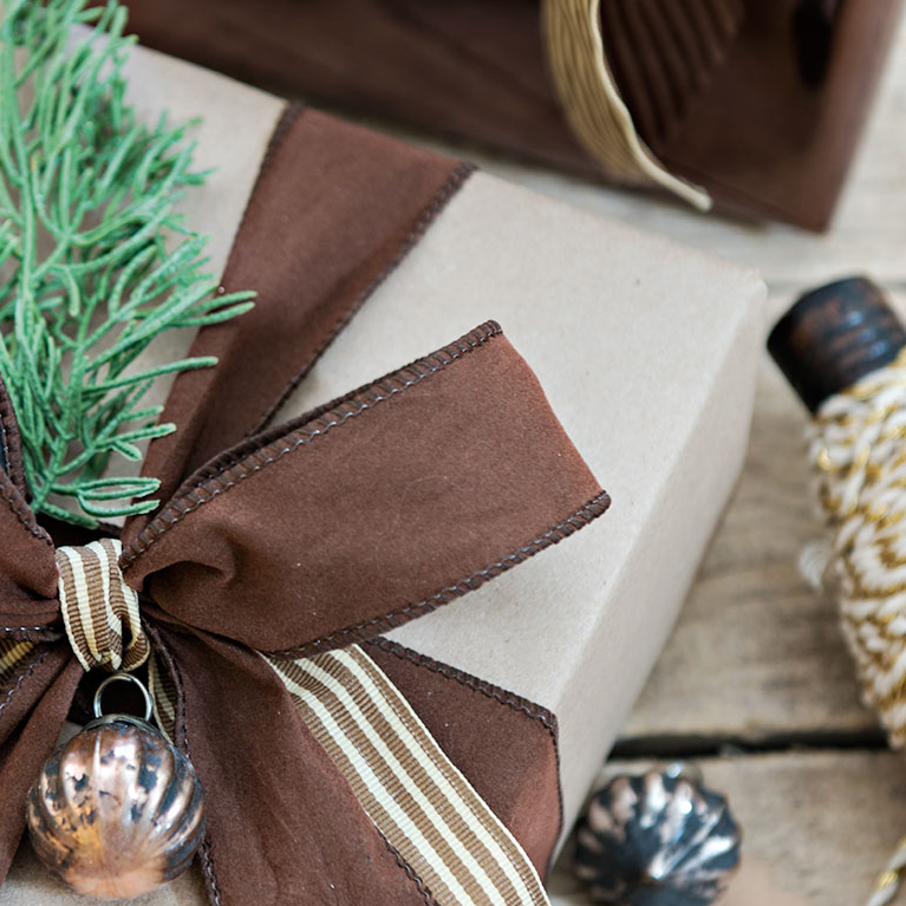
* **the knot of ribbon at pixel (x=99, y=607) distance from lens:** 19.5 inches.
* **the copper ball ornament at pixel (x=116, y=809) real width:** 1.1 inches.
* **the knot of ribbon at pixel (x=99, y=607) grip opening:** 0.5 inches.
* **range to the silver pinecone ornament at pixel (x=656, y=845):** 21.7 inches.
